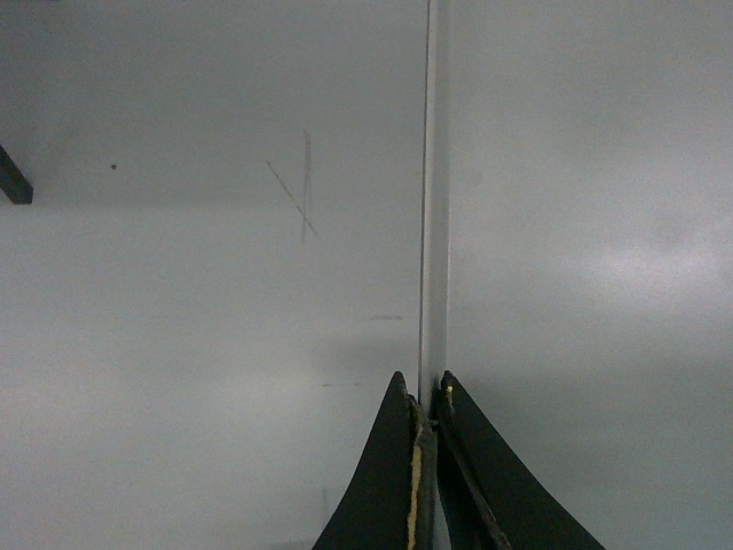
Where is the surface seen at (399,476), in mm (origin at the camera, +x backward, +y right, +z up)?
(-69, 3, -29)

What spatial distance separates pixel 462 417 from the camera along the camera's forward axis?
0.081m

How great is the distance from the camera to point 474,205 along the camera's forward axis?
0.117m

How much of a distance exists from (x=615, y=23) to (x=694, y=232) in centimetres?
5.9

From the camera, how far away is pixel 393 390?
3.49 inches

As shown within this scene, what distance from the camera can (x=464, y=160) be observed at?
11.9cm

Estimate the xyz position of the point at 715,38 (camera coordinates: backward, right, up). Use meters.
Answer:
(-0.122, 0.089, 0.065)

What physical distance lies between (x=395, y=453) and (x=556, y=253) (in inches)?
2.62

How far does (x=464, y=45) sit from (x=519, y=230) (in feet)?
0.172

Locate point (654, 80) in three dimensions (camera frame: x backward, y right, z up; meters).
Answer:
(-0.121, 0.073, 0.054)

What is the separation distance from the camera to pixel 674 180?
117mm

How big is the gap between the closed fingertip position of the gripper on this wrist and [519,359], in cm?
2.7

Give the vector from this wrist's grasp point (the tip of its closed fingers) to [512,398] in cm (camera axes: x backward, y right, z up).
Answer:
(-1.0, 2.4, -0.4)

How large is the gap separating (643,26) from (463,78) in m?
0.049

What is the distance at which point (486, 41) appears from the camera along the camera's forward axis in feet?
0.397

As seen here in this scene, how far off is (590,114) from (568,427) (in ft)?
0.261

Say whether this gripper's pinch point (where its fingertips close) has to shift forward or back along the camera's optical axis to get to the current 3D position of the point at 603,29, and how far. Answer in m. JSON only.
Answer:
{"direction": "forward", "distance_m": 0.022}

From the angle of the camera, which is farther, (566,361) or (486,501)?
(566,361)

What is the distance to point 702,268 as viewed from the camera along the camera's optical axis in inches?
4.62

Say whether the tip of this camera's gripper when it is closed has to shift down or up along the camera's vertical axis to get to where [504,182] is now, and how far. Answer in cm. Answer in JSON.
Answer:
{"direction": "up", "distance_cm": 4.9}

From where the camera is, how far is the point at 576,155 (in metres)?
0.118

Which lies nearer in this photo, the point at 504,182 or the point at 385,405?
the point at 385,405

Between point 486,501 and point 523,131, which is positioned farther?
point 523,131

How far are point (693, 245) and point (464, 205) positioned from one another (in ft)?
0.194

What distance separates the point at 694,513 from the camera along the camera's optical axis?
10.8 centimetres
